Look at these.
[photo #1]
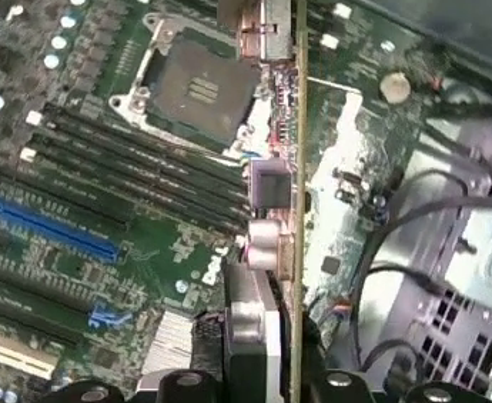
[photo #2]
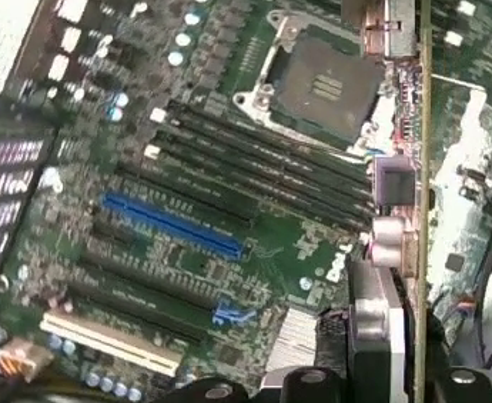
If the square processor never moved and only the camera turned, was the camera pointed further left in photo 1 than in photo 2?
no
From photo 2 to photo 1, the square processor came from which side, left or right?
right
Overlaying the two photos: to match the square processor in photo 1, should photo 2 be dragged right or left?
left
